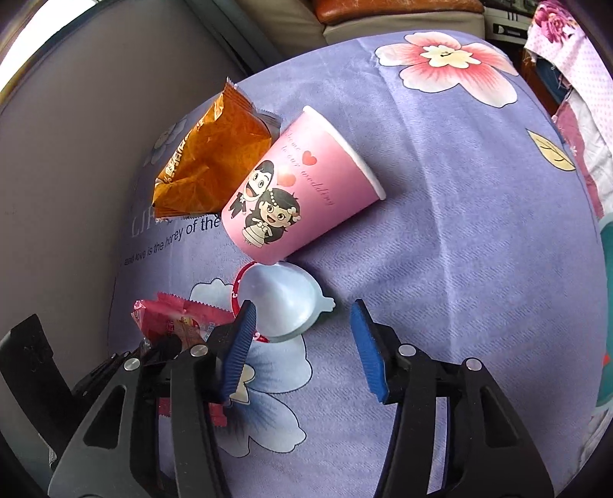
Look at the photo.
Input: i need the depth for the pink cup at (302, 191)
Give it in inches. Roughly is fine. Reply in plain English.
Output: 5 in.
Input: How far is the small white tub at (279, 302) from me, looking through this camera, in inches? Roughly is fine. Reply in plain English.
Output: Approximately 6 in.
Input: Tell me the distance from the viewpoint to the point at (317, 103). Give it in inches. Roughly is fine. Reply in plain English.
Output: Its depth is about 8 in.
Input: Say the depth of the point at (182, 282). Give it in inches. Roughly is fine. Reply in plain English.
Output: Roughly 8 in.
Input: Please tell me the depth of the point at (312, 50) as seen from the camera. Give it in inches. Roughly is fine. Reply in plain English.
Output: The depth is 25 in.
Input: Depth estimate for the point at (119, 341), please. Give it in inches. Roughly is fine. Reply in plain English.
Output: Somewhere near 10 in.
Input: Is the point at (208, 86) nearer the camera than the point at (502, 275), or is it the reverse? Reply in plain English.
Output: The point at (502, 275) is closer.
